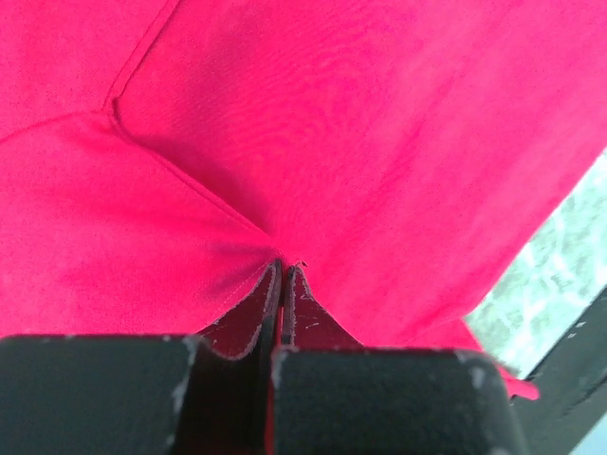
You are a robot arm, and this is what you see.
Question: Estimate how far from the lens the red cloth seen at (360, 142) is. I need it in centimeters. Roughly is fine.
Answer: 18 cm

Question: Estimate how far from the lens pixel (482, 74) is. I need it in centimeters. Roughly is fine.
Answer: 19 cm

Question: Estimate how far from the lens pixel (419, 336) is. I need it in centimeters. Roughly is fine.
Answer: 23 cm

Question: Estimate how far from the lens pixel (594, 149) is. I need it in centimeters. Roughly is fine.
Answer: 23 cm

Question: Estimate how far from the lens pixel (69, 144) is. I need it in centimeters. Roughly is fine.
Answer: 14 cm

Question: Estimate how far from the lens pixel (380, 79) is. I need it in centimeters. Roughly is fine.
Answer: 17 cm

